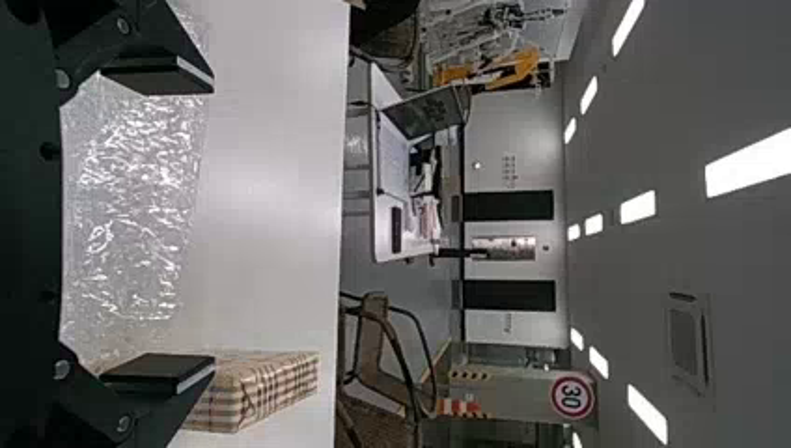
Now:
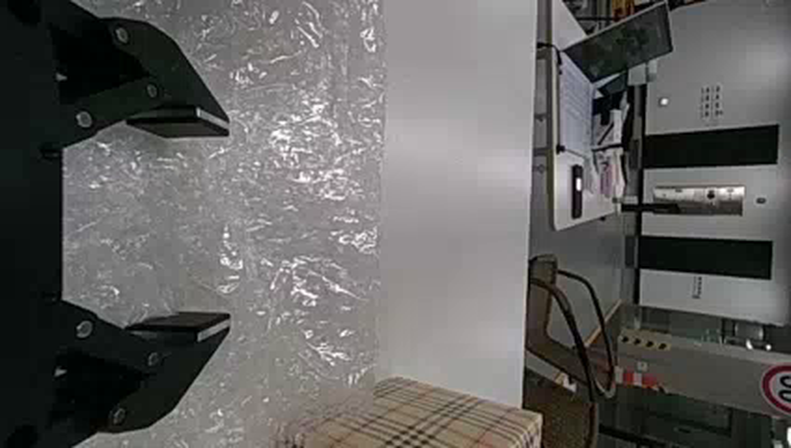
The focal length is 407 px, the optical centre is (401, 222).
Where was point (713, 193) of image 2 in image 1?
[514, 242]
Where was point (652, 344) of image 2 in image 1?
[476, 375]
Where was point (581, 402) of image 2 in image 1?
[406, 423]
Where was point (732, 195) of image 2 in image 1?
[527, 243]
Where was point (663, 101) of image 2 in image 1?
[476, 165]
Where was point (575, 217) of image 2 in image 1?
[395, 252]
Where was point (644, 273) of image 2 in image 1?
[468, 313]
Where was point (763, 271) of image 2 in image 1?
[550, 305]
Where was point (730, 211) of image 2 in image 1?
[526, 257]
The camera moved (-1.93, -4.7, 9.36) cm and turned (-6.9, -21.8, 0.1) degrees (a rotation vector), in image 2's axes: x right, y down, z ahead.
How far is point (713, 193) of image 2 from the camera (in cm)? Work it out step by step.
Same point in image 1: (514, 242)
Lens distortion: small
Without the rotation = (514, 242) rotated by (6.9, 21.8, -0.1) degrees = (712, 191)
Shift in y = 191 - 193 = -2 px, too small to triangulate
Depth by eye: about 830.8 cm
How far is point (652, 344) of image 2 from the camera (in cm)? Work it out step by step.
Same point in image 1: (476, 375)
Lens distortion: small
Without the rotation = (476, 375) rotated by (6.9, 21.8, -0.1) degrees = (651, 340)
Shift in y = 340 - 344 = -4 px, too small to triangulate
Depth by eye: about 686.8 cm
